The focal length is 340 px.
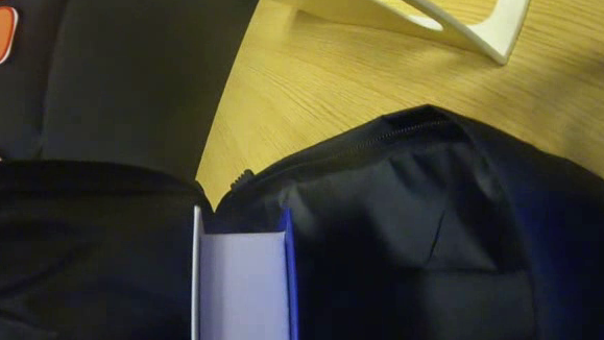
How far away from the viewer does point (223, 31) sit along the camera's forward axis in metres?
0.519

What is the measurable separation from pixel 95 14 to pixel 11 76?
0.172 meters

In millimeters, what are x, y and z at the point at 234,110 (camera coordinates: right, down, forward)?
(-100, -108, 508)

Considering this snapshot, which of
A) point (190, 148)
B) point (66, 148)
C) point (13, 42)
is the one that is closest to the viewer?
point (13, 42)

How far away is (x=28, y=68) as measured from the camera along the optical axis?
37.5 cm

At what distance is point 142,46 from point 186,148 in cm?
24.2

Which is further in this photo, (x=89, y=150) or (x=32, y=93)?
(x=89, y=150)

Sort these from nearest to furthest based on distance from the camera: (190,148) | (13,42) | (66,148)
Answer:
(13,42)
(66,148)
(190,148)

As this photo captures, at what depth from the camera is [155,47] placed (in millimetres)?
478

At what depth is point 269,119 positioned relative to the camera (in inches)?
15.04

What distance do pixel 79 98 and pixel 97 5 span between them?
183mm

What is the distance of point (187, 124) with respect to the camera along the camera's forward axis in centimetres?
58.8

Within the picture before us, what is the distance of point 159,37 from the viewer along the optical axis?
0.469 meters

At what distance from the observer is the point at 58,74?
41.2 cm

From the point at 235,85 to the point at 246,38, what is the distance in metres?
0.099

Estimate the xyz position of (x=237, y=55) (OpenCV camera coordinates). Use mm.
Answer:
(-100, -232, 552)

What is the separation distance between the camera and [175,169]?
0.629m

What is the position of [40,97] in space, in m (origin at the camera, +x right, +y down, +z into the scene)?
(-0.403, -0.164, 0.412)

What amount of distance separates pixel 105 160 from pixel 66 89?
0.174m

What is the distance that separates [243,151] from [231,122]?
0.095m

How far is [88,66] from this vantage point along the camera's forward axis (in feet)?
1.422

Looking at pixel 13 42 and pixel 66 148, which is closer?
pixel 13 42

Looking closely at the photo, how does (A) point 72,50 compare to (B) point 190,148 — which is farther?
(B) point 190,148
